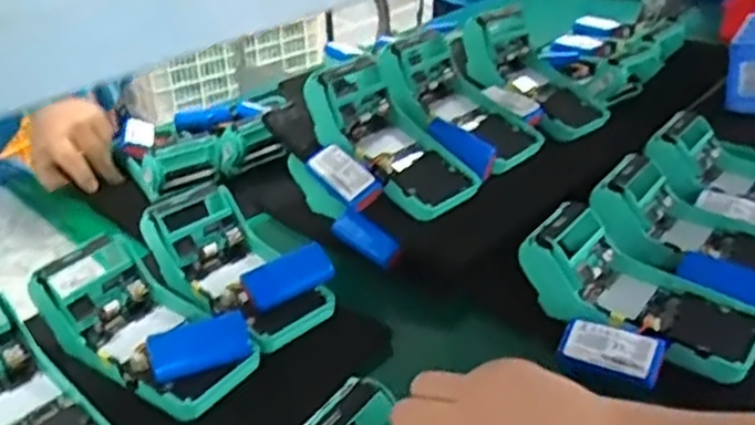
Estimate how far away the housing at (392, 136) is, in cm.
66.7
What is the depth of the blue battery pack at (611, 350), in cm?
51.8
